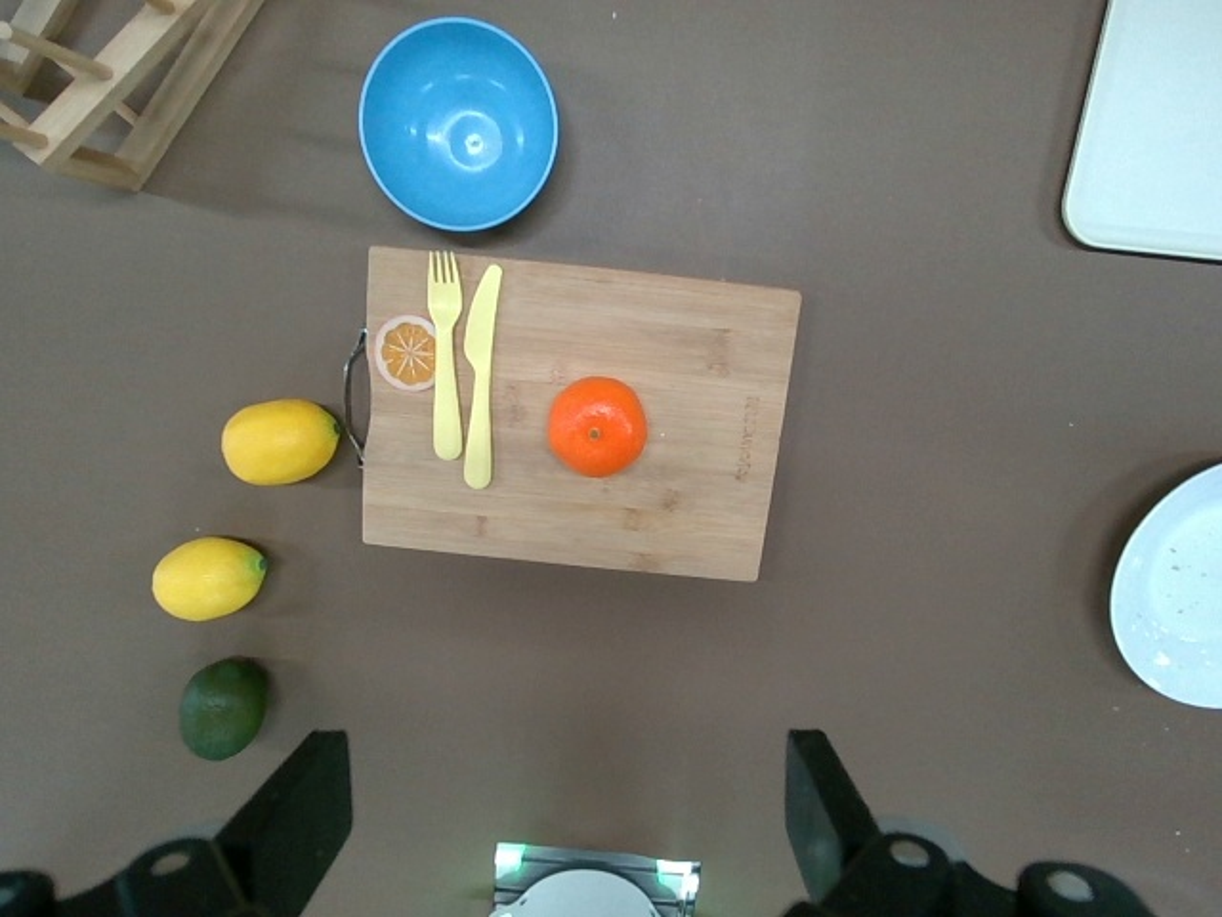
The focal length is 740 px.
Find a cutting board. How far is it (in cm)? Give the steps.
Location: (701, 348)
Endpoints: (371, 393), (777, 438)
Size in the image = √((777 − 371)² + (438 − 393)²) = 408 px
True size ≈ 32.3 cm
Distance = focal length × true size ÷ size in the image = 740 × 32.3 ÷ 408 = 58.6 cm
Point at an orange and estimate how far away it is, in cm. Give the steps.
Location: (596, 425)
Endpoints: (597, 377), (597, 476)
Size in the image = 476 − 377 = 99 px
True size ≈ 7.4 cm
Distance = focal length × true size ÷ size in the image = 740 × 7.4 ÷ 99 = 55.3 cm
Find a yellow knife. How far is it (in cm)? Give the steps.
Location: (482, 319)
Endpoints: (474, 488), (484, 276)
Size in the image = √((484 − 474)² + (488 − 276)²) = 212 px
True size ≈ 16.6 cm
Distance = focal length × true size ÷ size in the image = 740 × 16.6 ÷ 212 = 57.9 cm
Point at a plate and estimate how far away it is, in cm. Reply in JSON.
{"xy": [1169, 572], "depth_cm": 62.7}
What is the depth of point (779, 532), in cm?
62.0
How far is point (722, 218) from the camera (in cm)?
56.4
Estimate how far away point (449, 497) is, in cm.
60.2
